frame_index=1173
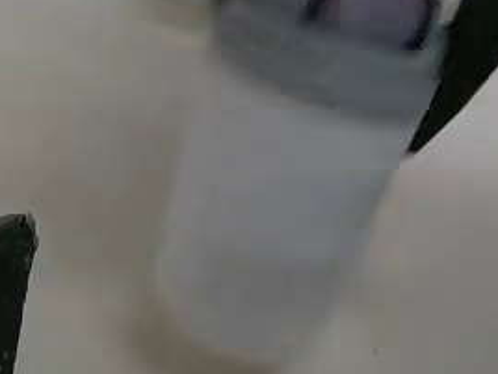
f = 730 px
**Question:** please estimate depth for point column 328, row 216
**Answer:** 6.1 inches

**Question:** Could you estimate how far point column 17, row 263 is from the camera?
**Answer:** 3.6 inches

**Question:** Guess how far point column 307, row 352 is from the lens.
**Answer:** 7.4 inches

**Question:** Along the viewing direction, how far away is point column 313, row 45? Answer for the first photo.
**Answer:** 5.5 inches

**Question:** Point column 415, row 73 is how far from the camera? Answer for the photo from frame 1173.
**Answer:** 5.7 inches

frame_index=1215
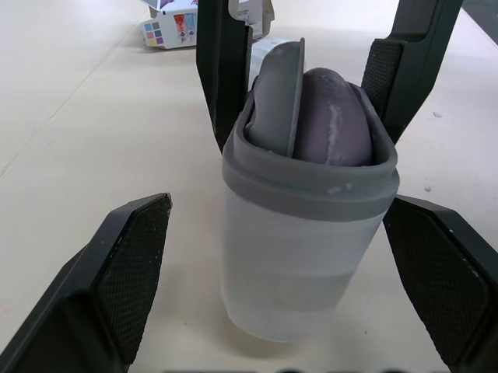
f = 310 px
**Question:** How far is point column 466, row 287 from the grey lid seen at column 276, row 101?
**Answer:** 2.2 inches

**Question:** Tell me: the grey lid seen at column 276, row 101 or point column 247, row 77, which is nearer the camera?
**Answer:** the grey lid seen at column 276, row 101

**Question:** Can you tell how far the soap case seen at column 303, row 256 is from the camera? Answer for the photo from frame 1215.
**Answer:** 2.9 inches

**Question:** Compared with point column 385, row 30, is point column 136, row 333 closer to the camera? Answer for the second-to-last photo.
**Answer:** no

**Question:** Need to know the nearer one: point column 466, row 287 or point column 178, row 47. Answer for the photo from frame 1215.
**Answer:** point column 466, row 287

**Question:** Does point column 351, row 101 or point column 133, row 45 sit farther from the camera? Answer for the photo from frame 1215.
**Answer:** point column 133, row 45

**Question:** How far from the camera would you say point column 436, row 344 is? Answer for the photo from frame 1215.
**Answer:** 2.8 inches

